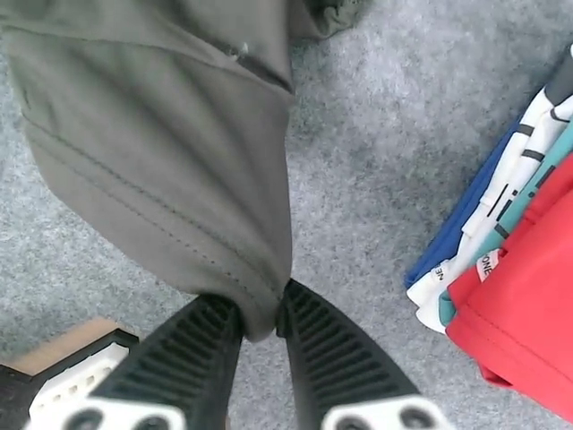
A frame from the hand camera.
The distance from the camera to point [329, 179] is 0.217 meters.
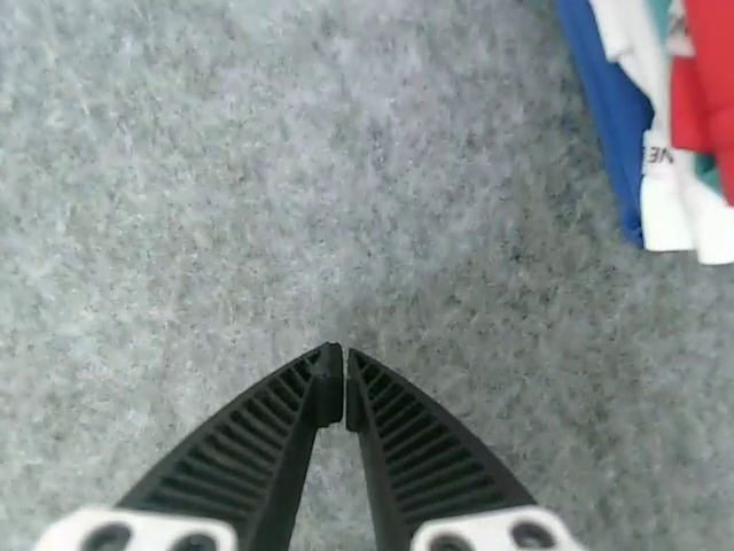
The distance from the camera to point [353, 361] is 0.122 meters.
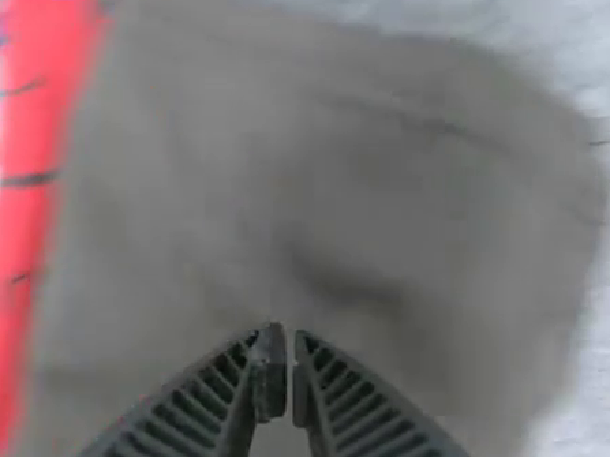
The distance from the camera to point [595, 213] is 0.292 meters.
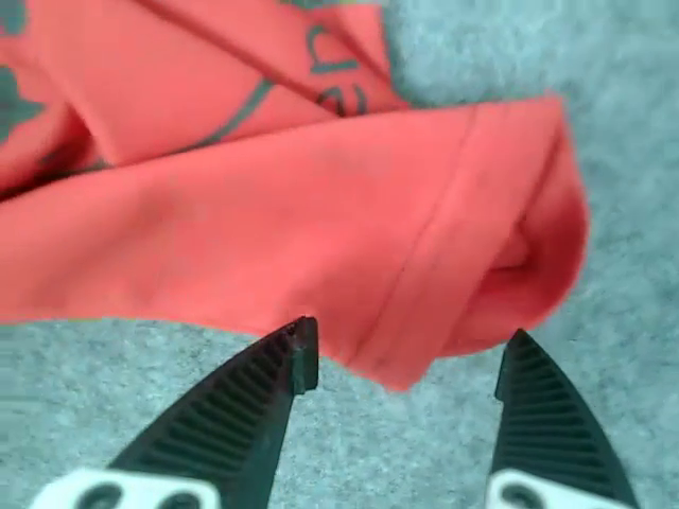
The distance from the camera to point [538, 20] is 0.123 meters.
